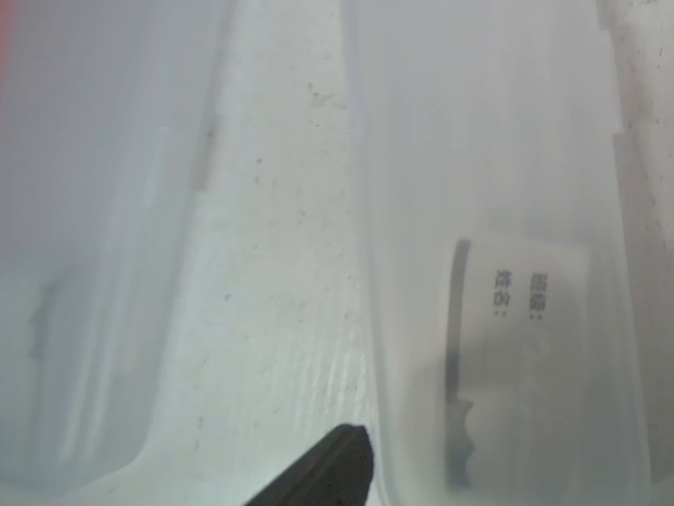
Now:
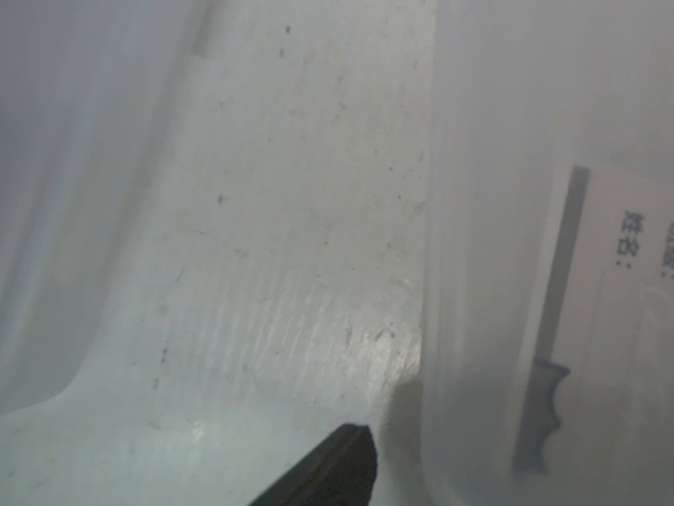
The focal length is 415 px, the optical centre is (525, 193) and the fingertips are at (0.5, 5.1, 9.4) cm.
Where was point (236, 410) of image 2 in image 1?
[253, 459]
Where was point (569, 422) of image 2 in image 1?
[480, 445]
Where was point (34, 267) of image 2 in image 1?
[108, 365]
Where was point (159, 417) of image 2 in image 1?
[202, 470]
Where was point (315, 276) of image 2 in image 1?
[297, 347]
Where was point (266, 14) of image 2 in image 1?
[243, 152]
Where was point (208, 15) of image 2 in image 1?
[204, 160]
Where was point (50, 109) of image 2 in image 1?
[106, 247]
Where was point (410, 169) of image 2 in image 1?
[354, 254]
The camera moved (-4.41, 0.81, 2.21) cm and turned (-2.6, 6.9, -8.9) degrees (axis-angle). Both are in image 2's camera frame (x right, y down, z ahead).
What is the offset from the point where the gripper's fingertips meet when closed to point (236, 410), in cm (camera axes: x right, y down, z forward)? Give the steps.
Match in image 1: (253, 459)
Lens distortion: small
With the camera's turn undone = (253, 459) rotated by (2.6, -6.9, 8.9) degrees = (143, 406)
Parallax in x = 143 − 236 = -93 px
Pixels from centre = 143 − 525 = -382 px
Depth = (focal length × move right − pixels from centre × move ahead) ÷ parallax = (415 × (-4.41) − (-382) × 2.21) ÷ (-93) = (-1830.15 − (-844.22)) ÷ (-93) = -985.93 ÷ (-93) = 10.6 cm
Right of the camera ≈ -7.4 cm
Down from the camera ≈ 5.2 cm
From the fingertips = (right, down, depth) − fingertips = (-7.4, 5.2, 10.6) − (0.5, 5.1, 9.4) = (-7.9, 0.1, 1.2) cm
Would closing now pinch that exact spot? no
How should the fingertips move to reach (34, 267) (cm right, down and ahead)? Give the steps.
Match in image 1: (108, 365)
Lens distortion: small
With the camera's turn undone = (108, 365) rotated by (2.6, -6.9, 8.9) degrees = (-23, 288)
Parallax in x = -23 − 34 = -57 px
Pixels from centre = -23 − 525 = -548 px
Depth = (focal length × move right − pixels from centre × move ahead) ÷ parallax = (415 × (-4.41) − (-548) × 2.21) ÷ (-57) = (-1830.15 − (-1211.08)) ÷ (-57) = -619.07 ÷ (-57) = 10.9 cm
Right of the camera = (x − centre x) × depth ÷ focal length = (34 − 525) × 10.9 ÷ 415 = -12.9 cm
Down from the camera = (y − centre y) × depth ÷ focal length = (267 − 193) × 10.9 ÷ 415 = 1.9 cm
From the fingertips = (right, down, depth) − fingertips = (-12.9, 1.9, 10.9) − (0.5, 5.1, 9.4) = (-13.4, -3.2, 1.5) cm
Would closing now pinch that exact spot? no
